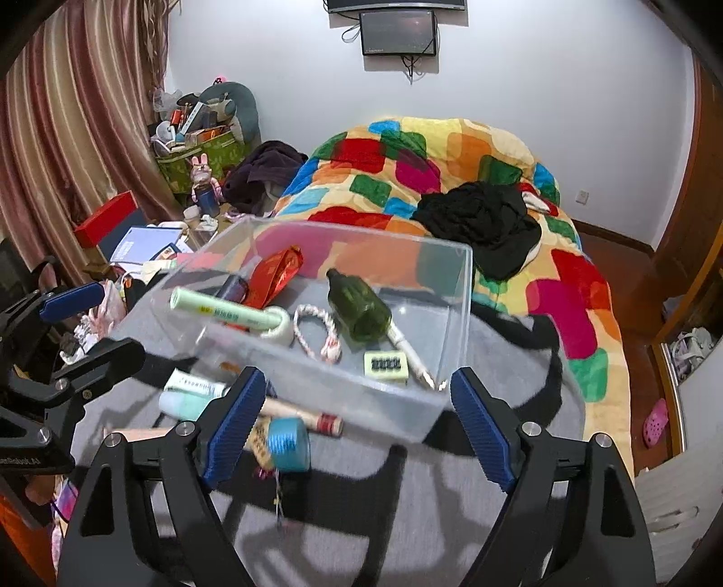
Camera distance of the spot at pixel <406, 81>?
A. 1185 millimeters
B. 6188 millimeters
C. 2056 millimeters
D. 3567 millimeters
A
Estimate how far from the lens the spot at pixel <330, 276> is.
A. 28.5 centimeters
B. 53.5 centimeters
A
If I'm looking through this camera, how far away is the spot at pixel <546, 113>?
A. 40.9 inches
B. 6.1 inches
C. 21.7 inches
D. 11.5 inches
A
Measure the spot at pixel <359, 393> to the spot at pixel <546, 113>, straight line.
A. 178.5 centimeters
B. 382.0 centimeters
A
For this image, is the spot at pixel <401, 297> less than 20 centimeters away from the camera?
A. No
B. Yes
A
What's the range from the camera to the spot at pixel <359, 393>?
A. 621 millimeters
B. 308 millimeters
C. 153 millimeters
C
